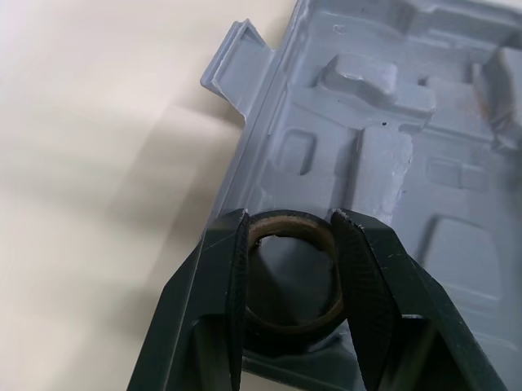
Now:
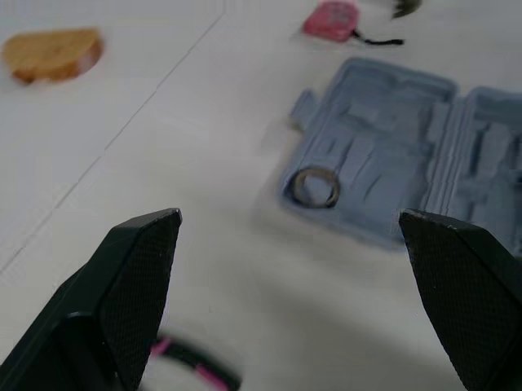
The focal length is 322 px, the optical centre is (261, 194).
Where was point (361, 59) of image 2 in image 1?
out of view
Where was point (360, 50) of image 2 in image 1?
out of view
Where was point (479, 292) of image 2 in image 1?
on the gripper
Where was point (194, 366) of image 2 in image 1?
out of view
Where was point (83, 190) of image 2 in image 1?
out of view
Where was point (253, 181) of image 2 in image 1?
[122, 259]
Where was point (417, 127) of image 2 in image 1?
[475, 100]
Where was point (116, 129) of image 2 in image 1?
out of view
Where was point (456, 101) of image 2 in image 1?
out of view
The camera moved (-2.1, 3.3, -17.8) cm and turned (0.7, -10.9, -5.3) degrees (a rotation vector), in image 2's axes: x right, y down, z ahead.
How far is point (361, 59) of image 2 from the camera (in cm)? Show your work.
Same point in image 1: out of view, so can't triangulate
Estimated depth ≈ 34.1 cm
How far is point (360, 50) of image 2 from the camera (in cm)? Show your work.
Same point in image 1: out of view, so can't triangulate
Estimated depth ≈ 37.9 cm
